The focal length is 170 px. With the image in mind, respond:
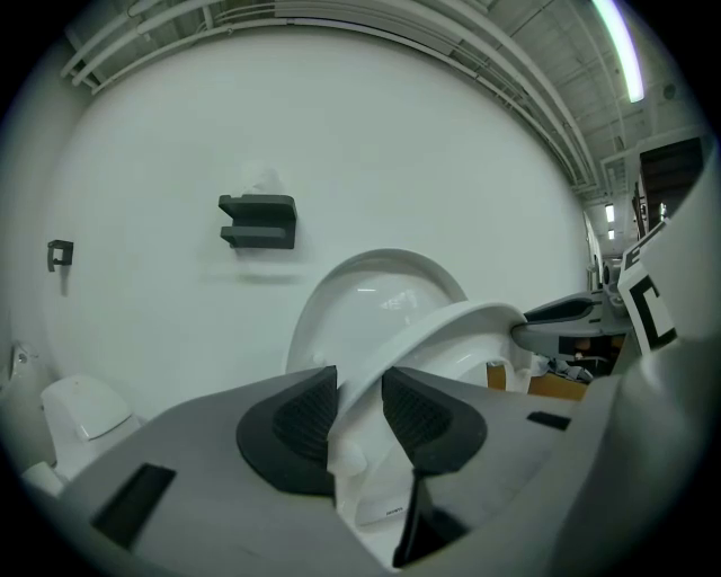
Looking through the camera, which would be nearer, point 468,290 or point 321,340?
point 321,340

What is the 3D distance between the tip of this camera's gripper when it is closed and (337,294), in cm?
15.2

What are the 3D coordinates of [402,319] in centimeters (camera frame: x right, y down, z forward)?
(7.7, 5.9, 28.3)

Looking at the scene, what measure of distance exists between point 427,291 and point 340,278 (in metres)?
0.166

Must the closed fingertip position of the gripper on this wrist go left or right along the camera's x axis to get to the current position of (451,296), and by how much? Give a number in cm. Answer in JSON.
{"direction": "right", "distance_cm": 17.3}

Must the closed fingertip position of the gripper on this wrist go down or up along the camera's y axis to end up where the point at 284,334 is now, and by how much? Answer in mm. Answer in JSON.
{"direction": "down", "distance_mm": 70}

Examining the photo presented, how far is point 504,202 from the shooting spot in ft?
2.048

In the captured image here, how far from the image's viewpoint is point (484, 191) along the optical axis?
0.586 m

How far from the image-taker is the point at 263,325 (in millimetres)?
385

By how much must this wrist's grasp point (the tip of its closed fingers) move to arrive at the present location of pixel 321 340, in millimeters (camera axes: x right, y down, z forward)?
(-60, 27, 124)

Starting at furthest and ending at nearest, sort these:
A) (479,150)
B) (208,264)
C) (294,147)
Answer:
(479,150) → (294,147) → (208,264)

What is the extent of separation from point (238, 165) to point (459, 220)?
28.72 inches

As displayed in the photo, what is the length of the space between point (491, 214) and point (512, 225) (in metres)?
0.178

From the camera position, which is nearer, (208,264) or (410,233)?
(208,264)

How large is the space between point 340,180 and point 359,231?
159mm

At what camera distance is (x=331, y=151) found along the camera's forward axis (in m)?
0.427

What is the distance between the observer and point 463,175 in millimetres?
554

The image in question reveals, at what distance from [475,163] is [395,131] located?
411mm

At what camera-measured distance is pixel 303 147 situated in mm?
406

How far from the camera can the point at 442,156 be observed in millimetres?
529

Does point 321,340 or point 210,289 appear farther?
point 210,289

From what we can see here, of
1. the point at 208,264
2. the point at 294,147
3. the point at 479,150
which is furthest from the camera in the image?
the point at 479,150

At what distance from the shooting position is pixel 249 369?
0.372m

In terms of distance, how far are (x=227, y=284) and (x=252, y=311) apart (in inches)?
3.78

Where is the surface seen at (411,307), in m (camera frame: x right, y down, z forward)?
(0.095, 0.039, 0.291)

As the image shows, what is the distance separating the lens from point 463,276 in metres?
0.536

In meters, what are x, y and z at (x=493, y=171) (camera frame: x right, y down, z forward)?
(0.678, -0.566, 0.618)
